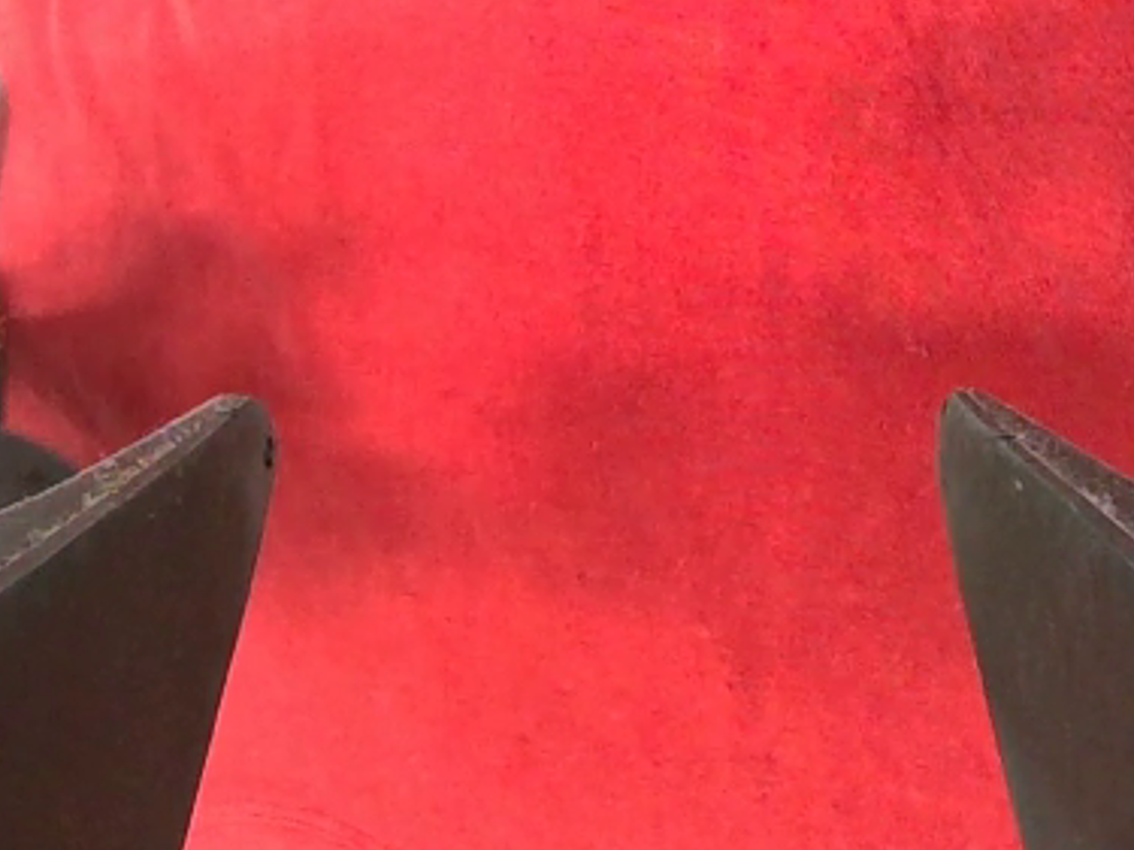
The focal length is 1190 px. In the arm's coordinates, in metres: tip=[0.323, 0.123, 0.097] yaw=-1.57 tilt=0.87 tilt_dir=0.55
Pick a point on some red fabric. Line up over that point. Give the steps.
Red fabric: at (615, 19)
Going straight down, the gripper lands at: (843, 314)
Error right in the picture: about -0.046 m
Error up in the picture: about 0.054 m
Picture right, in the arm's axes = (cos(yaw), sin(yaw)) = (cos(-1.57), sin(-1.57)) = (0.001, -1.000)
Picture up, in the arm's axes = (-sin(yaw), cos(yaw)) = (1.000, 0.001)
Move = error right * picture right + error up * picture up = -0.046 * (0.001, -1.000) + 0.054 * (1.000, 0.001) = (0.054, 0.046) m
Goal = tip + move = (0.323, 0.123) + (0.054, 0.046) = (0.377, 0.169) m
Distance to move = sqrt(0.054^2 + 0.046^2) = 0.071 m
Lined up before moving (within 0.02 m)? 0.071 >= 0.02, so no
